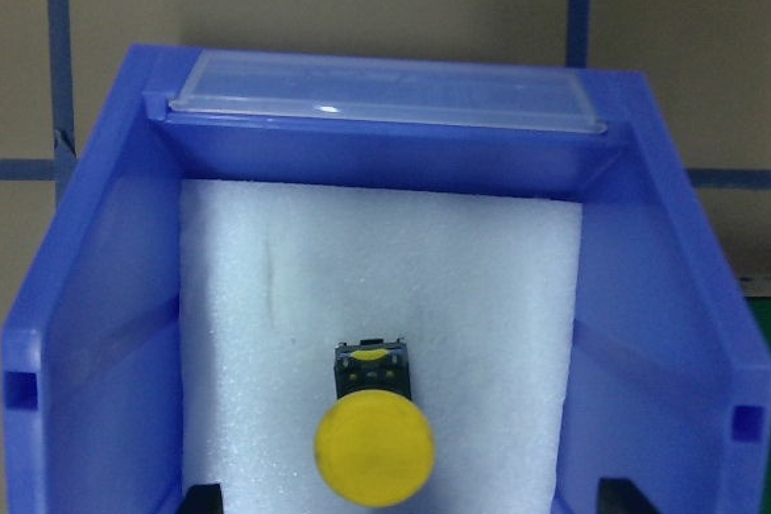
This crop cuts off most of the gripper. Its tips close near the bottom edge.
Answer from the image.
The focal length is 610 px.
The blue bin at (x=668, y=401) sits 189 mm from the camera.
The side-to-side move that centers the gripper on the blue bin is 84 mm to the right.
